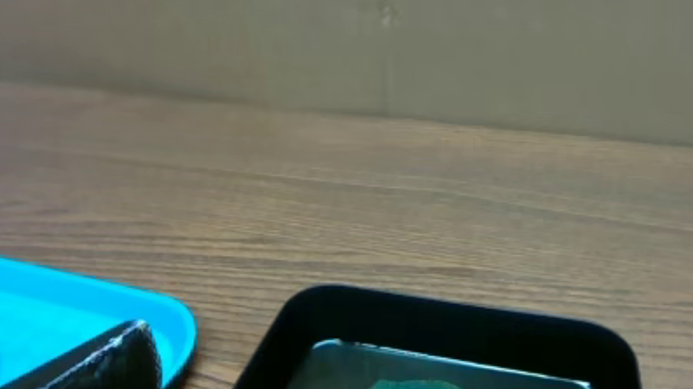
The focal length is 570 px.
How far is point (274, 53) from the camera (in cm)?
65.9
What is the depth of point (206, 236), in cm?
44.5
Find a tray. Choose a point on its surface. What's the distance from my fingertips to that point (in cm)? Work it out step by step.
Where the fingertips would meet: pixel (424, 352), depth ≈ 9.5 cm
Tray: pixel (542, 367), depth ≈ 31.6 cm
Forward = object depth - fingertip depth = 31.6 - 9.5 = 22.1 cm
Right of the fingertips ≈ 6.5 cm
Down from the fingertips ≈ 9.0 cm
Straight-line distance = √(forward² + right² + down²) = √(22.1² + 6.5² + 9.0²) = 24.7 cm
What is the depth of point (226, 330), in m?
0.353
